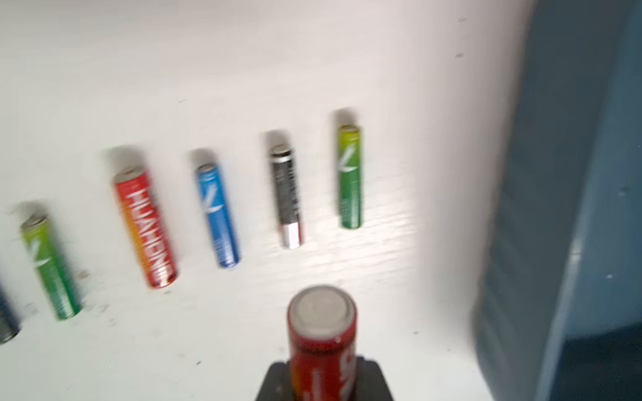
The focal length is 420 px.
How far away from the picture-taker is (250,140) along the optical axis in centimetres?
17.3

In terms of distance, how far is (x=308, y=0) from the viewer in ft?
0.50

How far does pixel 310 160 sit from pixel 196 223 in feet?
0.18

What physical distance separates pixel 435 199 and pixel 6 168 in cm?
17.9

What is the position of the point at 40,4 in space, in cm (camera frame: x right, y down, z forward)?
(-9.8, -6.5, 14.2)

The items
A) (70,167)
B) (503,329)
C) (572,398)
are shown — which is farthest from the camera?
(572,398)

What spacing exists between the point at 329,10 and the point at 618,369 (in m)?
0.26

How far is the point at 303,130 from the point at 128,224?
0.08 meters

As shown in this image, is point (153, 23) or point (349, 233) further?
point (349, 233)

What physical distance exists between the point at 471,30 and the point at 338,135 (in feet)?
0.23

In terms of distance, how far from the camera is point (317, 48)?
0.16 m

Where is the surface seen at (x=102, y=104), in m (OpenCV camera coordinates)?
(-0.084, -0.035, 0.159)

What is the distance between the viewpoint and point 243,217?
18.8 centimetres

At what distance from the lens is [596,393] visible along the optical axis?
0.25m

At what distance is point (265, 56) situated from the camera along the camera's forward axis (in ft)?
0.52

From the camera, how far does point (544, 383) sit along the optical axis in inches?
6.52

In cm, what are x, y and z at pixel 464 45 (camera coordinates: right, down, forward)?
(6.0, -6.1, 16.7)

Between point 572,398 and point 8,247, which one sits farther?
point 572,398

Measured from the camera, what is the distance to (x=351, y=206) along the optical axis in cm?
18.2

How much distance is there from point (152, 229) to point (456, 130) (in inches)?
5.30

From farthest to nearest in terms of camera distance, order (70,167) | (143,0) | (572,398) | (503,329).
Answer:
(572,398), (503,329), (70,167), (143,0)

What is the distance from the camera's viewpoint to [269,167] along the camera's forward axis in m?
0.18

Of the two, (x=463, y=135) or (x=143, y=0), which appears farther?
(x=463, y=135)
